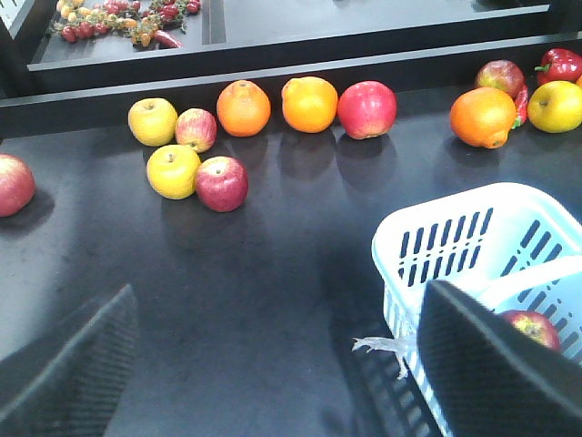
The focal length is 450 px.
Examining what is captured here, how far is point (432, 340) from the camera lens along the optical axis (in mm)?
112

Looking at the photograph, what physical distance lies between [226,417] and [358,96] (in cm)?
48.2

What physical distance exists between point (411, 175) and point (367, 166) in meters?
0.068

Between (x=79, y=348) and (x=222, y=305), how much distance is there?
1.602 feet

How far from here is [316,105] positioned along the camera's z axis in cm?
71.9

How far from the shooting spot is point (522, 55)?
80.8 centimetres

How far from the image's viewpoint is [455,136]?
74.7 centimetres

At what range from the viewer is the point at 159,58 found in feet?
2.770

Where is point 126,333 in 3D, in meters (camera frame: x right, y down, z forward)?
(-0.037, 0.032, 0.110)

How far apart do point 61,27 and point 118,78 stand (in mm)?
293

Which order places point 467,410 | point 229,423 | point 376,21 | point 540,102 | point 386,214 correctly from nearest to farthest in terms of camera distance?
1. point 467,410
2. point 229,423
3. point 386,214
4. point 540,102
5. point 376,21

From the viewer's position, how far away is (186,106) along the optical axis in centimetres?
81.2

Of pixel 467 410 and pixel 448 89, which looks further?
pixel 448 89

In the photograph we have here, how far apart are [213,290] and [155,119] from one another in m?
0.311

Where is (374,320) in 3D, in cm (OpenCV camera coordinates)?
(11.4, 14.3, 54.0)

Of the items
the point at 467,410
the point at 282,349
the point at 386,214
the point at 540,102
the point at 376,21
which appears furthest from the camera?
the point at 376,21

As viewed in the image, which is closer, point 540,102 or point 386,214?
point 386,214

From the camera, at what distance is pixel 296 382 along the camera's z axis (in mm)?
497

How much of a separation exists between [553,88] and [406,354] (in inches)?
19.57

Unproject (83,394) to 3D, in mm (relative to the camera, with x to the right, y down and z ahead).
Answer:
(-38, 37, 88)

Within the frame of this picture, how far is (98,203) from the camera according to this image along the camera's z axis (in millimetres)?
695

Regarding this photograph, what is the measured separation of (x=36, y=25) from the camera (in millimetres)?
1028

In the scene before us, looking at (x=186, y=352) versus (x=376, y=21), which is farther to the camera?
(x=376, y=21)
